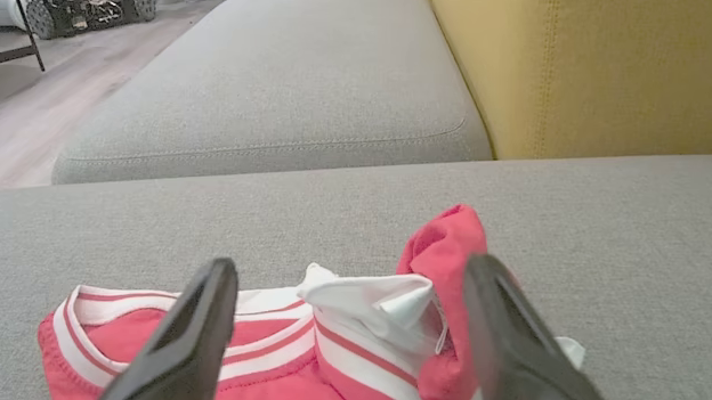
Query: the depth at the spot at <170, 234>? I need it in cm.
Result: 40.6
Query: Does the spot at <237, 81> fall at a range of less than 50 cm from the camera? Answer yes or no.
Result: No
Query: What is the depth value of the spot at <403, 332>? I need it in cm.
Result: 21.4
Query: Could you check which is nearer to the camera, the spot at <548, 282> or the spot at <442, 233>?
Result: spot at <442, 233>
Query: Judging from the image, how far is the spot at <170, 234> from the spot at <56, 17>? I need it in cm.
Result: 322.7
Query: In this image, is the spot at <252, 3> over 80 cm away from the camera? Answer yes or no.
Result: Yes
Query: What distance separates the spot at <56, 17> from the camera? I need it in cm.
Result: 306.9
